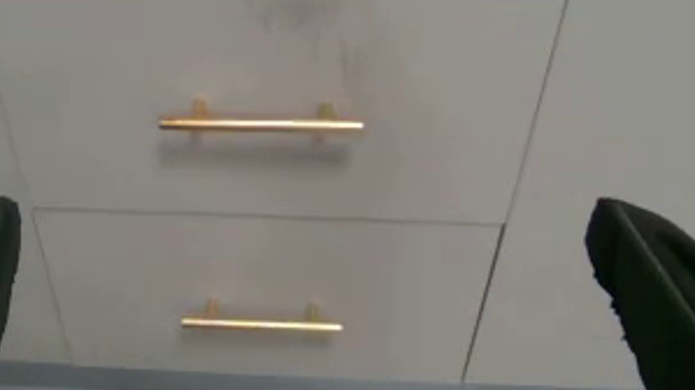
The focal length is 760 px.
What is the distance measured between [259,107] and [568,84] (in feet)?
0.708

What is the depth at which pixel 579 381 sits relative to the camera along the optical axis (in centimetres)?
76.2

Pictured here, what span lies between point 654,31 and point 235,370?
464 mm

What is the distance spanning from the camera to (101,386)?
0.829m

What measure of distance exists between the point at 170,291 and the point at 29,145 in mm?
184

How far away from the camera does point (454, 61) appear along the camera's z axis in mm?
538

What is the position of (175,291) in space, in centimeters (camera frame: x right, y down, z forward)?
(-15.5, 8.7, 66.6)

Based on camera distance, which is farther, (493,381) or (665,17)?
(493,381)

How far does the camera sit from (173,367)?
0.732m

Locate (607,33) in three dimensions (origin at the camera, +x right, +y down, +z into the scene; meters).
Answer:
(0.168, -0.105, 0.532)

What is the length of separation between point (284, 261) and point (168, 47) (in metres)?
0.215

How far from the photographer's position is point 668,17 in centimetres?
52.7

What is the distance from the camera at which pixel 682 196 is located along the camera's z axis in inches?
24.48

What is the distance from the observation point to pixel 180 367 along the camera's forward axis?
0.732 meters

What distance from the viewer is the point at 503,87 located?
553 millimetres

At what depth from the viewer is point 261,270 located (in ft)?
2.139

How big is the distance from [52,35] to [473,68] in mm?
290

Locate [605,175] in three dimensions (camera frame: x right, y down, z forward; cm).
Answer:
(19.2, -1.4, 60.6)

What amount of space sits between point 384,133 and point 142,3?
0.195m
